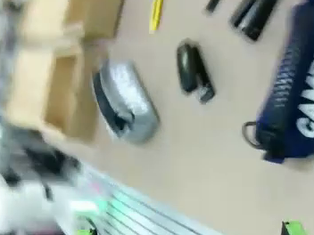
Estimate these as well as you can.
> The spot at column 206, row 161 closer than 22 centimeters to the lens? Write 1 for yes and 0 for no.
0
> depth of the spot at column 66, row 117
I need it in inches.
Looks like 39.1 inches.
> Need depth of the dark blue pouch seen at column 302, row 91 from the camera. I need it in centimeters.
36.7 centimeters.
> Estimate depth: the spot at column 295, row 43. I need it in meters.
Somewhere near 0.363 meters.
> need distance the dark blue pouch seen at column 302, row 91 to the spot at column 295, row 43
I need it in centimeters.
Around 5.9 centimeters.
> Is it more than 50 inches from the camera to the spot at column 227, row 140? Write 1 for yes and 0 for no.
0
